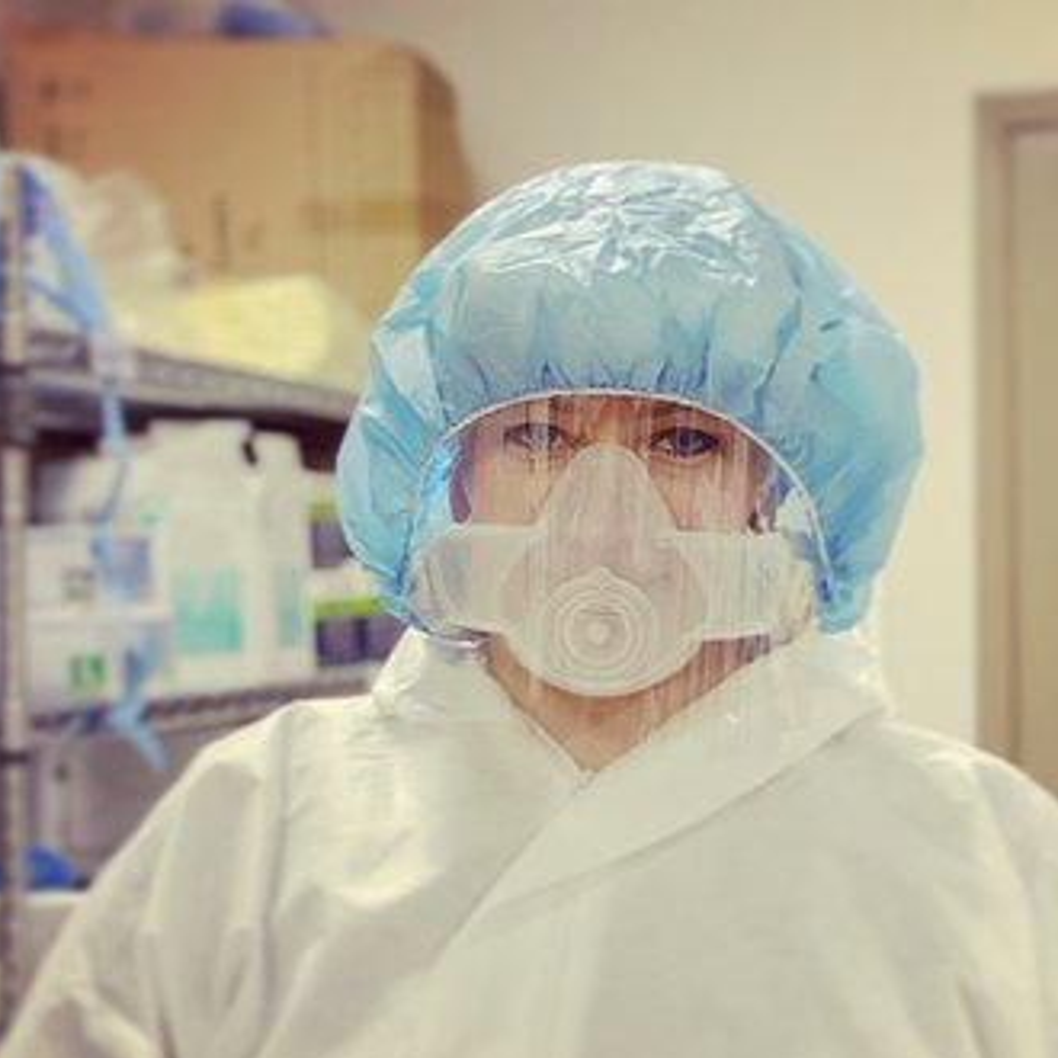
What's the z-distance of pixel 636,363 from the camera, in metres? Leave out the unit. 2.04
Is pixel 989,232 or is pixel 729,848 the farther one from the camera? pixel 989,232
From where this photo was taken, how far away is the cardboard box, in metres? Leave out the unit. 2.69
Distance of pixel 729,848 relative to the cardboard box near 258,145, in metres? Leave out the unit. 0.91
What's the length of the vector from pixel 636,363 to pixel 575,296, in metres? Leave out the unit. 0.06
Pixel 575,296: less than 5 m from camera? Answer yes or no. Yes
